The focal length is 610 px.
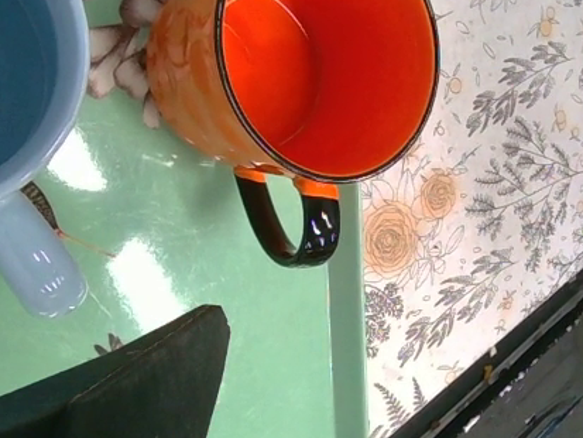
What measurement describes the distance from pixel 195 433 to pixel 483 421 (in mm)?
305

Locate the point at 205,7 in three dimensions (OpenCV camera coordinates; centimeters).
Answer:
(-2.5, -6.4, 19.3)

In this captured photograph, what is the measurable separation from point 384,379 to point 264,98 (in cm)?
17.0

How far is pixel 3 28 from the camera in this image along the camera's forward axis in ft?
0.76

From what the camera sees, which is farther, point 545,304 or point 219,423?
point 545,304

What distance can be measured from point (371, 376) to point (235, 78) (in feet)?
0.58

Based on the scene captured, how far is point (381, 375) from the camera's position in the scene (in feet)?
1.12

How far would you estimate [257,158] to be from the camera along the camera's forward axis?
20.7cm

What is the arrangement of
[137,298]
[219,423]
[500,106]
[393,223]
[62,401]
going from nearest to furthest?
[62,401], [137,298], [219,423], [393,223], [500,106]

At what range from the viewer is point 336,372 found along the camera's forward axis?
0.32 meters

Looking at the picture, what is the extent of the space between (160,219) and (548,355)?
29.1cm

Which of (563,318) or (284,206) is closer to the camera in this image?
(284,206)

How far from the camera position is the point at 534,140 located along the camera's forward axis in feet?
1.25

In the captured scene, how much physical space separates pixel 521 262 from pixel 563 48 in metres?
0.15

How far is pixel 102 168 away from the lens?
0.26 m

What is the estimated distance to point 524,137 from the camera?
1.233 feet

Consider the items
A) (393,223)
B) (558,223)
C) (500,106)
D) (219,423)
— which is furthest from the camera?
(558,223)

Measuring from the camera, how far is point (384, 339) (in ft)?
1.11

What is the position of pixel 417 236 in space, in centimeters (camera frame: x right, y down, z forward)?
(7.3, 1.0, 34.3)

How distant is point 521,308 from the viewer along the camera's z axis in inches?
15.41

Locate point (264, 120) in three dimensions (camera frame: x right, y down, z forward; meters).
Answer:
(-0.010, -0.044, 0.282)

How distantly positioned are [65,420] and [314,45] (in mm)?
228

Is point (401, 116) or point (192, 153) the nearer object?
point (401, 116)
